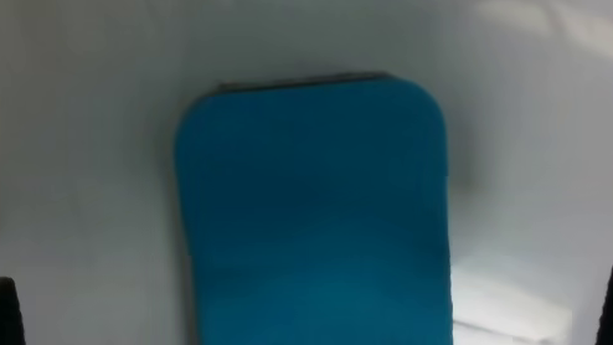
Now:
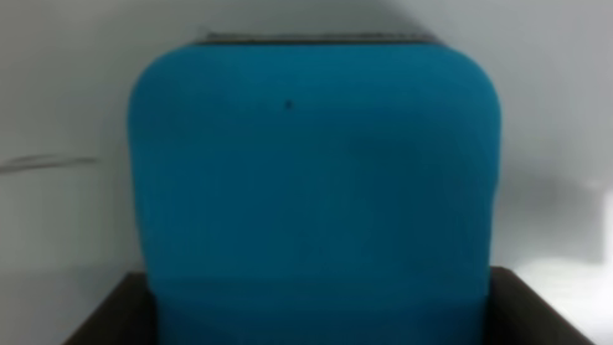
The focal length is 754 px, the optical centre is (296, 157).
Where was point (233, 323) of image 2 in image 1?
out of view
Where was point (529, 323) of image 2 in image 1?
on the gripper
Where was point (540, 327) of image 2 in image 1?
on the gripper
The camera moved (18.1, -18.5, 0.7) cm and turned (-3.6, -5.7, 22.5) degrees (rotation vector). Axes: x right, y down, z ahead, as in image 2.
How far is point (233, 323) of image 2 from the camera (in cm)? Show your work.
Match in image 1: out of view, so can't triangulate
Depth by eye ~ 12.0 cm
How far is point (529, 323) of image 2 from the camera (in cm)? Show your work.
Match in image 1: it moves with the camera, so can't triangulate
Depth by eye ~ 11.6 cm
